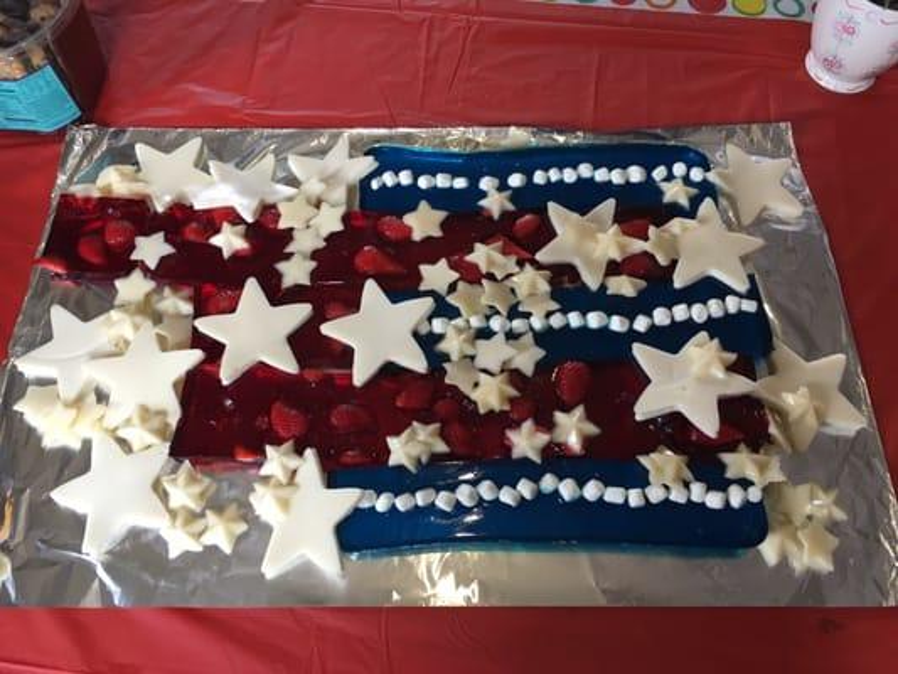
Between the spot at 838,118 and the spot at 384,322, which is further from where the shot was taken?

Given the spot at 384,322 and the spot at 838,118, the farther one from the lens is the spot at 838,118.

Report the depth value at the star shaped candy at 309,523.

The depth of the star shaped candy at 309,523 is 0.787 m.

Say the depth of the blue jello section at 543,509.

The blue jello section at 543,509 lies at roughly 0.786 m from the camera.

